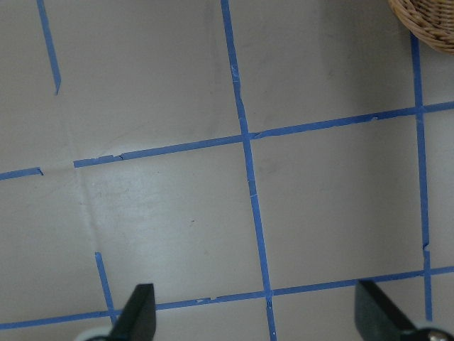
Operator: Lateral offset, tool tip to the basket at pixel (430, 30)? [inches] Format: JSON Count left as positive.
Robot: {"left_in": -8.2}
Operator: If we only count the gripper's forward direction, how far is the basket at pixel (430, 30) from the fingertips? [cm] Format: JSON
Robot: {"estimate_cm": 21.1}
